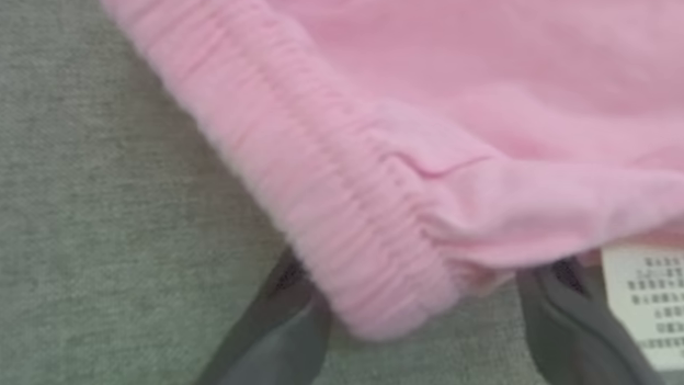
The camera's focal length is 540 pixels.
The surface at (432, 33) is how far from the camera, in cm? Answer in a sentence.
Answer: The range from the camera to the surface at (432, 33) is 10.7 centimetres.
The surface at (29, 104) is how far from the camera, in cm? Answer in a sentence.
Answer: The range from the camera to the surface at (29, 104) is 11.4 centimetres.
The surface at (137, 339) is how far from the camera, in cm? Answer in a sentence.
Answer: The range from the camera to the surface at (137, 339) is 9.8 centimetres.
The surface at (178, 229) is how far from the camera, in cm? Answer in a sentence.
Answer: The range from the camera to the surface at (178, 229) is 10.7 centimetres.
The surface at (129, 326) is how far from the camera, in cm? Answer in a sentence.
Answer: The range from the camera to the surface at (129, 326) is 9.8 centimetres.
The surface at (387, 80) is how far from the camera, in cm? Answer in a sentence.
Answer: The range from the camera to the surface at (387, 80) is 10.7 centimetres.
